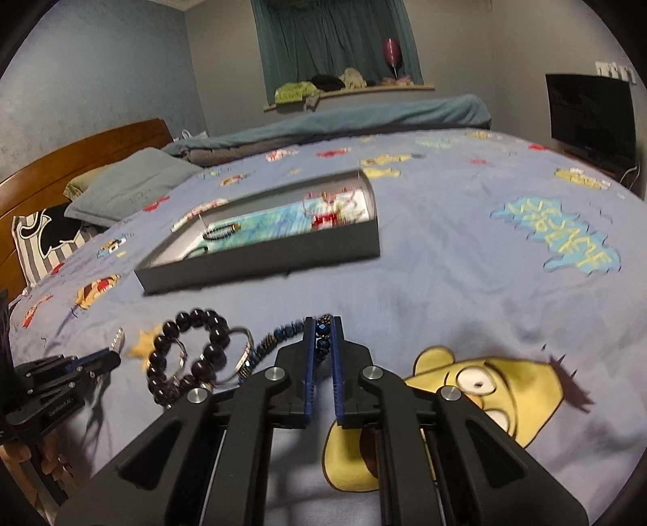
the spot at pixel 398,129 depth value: 40 inches
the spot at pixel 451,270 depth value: 7 inches
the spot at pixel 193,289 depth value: 9 inches
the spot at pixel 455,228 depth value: 9 inches
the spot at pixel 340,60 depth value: 81 inches
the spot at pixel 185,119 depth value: 69 inches
